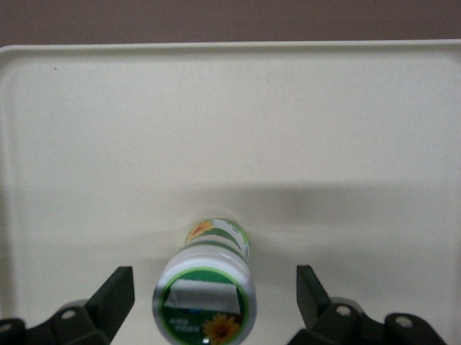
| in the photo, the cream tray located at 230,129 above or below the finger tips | Above. |
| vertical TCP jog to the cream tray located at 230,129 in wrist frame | 78 mm up. |
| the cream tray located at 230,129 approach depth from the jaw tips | 72 mm. |
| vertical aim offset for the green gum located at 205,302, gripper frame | 5 mm down. |
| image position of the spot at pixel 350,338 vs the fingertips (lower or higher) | Lower. |
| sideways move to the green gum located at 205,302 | 3 mm to the left. |
